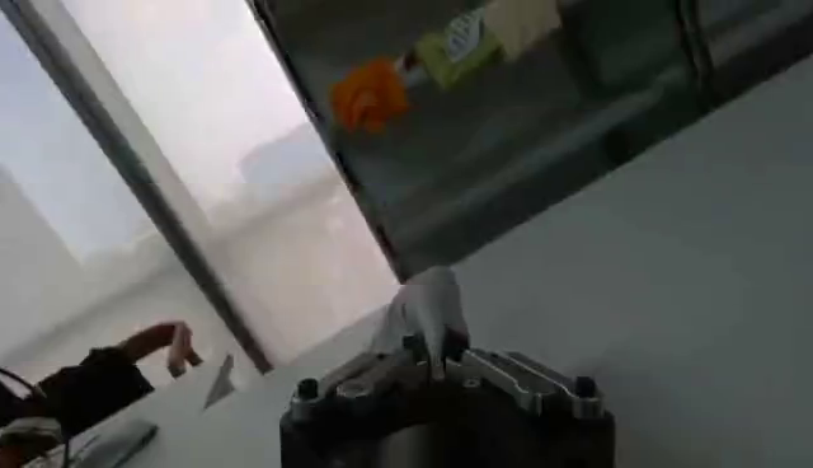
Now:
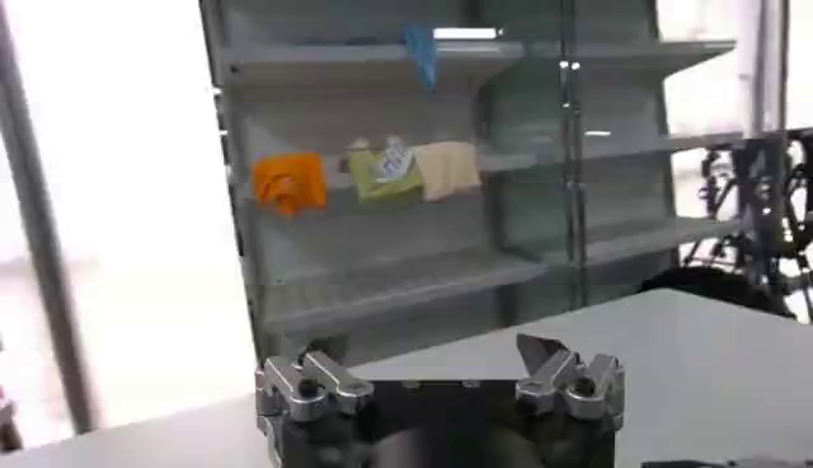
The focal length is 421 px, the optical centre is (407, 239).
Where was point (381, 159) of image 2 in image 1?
[449, 36]
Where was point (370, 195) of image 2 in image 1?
[450, 80]
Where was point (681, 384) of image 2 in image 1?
out of view
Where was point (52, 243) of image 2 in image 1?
[187, 238]
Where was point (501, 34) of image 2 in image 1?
out of view
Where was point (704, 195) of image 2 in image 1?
out of view
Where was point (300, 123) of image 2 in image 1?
[350, 41]
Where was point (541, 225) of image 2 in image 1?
[644, 45]
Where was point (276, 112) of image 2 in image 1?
[323, 39]
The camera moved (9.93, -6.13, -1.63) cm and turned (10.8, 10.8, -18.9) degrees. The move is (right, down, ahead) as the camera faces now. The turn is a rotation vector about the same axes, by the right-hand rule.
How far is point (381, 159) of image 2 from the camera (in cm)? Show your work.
Same point in image 1: (449, 36)
Lens distortion: small
Corrected for the turn = (449, 36) rotated by (-10.8, -10.8, 18.9) degrees = (417, 137)
Disparity in x = 417 - 381 = 36 px
Pixels from centre = 417 - 407 = 10 px
Depth = (focal length * move right - pixels from centre * move ahead) / disparity = (421 * 9.93 - 10 * (-1.63)) / 36 = (4180.53 - (-16.3)) / 36 = 4196.83 / 36 = 116.6 cm
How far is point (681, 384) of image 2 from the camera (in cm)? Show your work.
Same point in image 1: out of view, so can't triangulate
Estimated depth: about 50.6 cm
